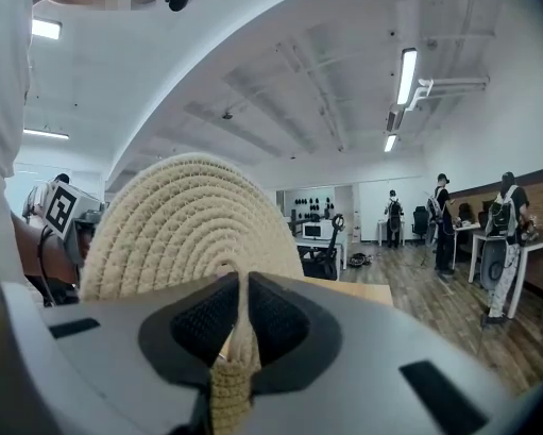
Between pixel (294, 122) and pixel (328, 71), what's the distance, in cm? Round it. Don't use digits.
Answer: two hundred one centimetres
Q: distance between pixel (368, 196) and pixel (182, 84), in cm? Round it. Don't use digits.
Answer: six hundred nine centimetres
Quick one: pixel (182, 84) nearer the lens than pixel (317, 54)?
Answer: yes
